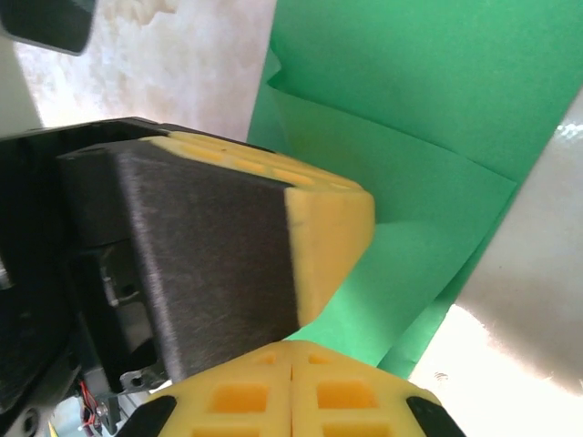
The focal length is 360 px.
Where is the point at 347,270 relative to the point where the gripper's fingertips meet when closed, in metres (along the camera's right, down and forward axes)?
(0.014, -0.023, 0.000)

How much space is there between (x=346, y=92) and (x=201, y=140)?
0.05 metres

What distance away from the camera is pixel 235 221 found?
0.246 ft

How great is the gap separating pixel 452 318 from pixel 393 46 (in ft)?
0.26

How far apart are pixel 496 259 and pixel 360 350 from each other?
59 millimetres

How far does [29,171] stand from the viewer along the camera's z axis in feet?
0.24

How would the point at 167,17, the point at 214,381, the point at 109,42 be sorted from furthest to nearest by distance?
1. the point at 109,42
2. the point at 167,17
3. the point at 214,381

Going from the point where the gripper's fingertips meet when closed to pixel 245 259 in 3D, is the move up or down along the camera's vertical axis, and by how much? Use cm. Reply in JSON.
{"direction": "up", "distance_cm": 2.7}

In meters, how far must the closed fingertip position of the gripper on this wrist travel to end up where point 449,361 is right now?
0.05

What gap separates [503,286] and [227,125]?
117mm

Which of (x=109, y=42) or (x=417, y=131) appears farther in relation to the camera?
(x=109, y=42)

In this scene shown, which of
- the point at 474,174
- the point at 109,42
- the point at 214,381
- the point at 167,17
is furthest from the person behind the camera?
the point at 109,42

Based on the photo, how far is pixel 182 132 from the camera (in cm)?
10.8

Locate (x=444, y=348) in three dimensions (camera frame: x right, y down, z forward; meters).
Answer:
(0.045, 0.037, 0.105)

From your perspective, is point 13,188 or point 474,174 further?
point 474,174

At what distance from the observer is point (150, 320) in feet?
0.26

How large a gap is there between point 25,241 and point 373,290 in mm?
95

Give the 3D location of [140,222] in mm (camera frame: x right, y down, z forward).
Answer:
(-30, 0, 72)

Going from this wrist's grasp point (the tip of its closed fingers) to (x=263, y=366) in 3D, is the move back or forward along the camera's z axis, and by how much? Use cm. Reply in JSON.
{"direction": "back", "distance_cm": 1.9}

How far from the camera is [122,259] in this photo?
80 millimetres

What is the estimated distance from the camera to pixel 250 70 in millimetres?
136

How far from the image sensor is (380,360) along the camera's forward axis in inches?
4.82

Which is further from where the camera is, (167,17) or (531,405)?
(167,17)

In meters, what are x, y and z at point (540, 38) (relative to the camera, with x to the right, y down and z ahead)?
(0.053, -0.039, 0.076)

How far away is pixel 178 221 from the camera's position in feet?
0.24

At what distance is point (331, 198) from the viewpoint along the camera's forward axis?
0.08 meters
